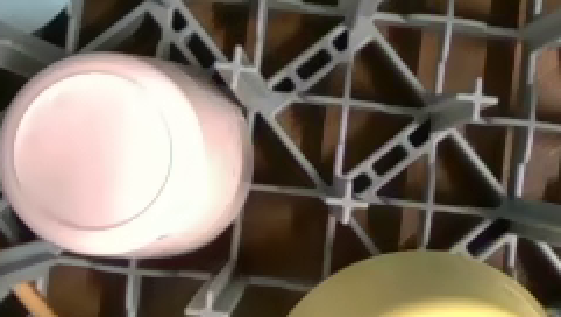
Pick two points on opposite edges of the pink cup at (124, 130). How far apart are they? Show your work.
Real span ≈ 5.5 cm
Endpoints: (124, 57), (124, 255)
Span in the image = 255 − 57 = 198 px
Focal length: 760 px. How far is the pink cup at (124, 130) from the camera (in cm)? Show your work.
Distance from the camera = focal length × real span / span in the image = 760 × 5.5 / 198 = 21.1 cm
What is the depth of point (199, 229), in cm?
24.0
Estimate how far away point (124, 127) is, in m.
0.210
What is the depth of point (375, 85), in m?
0.321
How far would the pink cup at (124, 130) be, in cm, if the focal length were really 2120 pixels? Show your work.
Distance from the camera = focal length × real span / span in the image = 2120 × 5.5 / 198 = 58.9 cm
